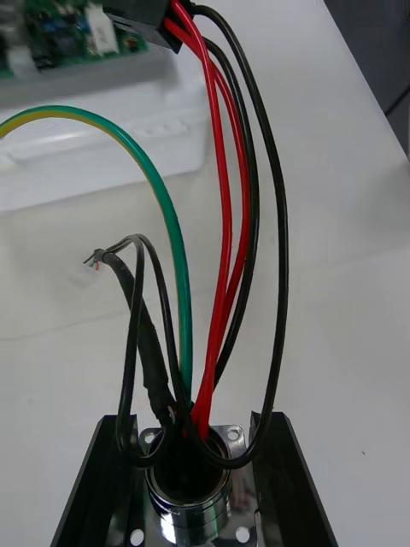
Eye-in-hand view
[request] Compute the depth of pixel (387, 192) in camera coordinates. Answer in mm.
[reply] 372
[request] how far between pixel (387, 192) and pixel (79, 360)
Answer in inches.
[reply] 14.5
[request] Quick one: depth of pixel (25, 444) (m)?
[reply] 0.288
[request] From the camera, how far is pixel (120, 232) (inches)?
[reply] 13.9
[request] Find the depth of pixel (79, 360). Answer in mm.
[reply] 311
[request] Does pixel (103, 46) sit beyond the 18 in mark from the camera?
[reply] no
